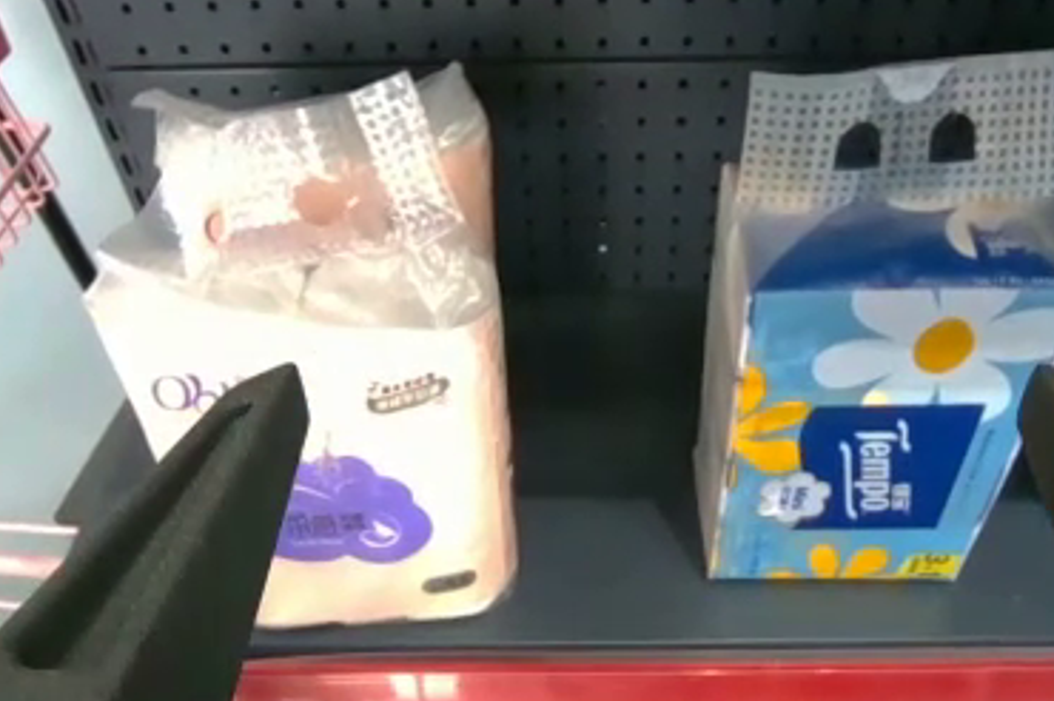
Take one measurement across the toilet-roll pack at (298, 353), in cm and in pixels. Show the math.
Actual span ≈ 15.3 cm
Endpoints: (116, 366), (500, 339)
Span in the image = √((500 − 116)² + (366 − 339)²) = 385 px
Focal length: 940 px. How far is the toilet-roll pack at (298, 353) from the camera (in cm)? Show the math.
Distance = focal length × actual span / span in the image = 940 × 15.3 / 385 = 37.4 cm
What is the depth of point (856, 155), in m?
0.383
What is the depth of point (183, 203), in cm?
37.9
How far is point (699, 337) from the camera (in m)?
0.633
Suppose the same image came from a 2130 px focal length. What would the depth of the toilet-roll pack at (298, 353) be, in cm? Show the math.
Distance = focal length × actual span / span in the image = 2130 × 15.3 / 385 = 84.6 cm
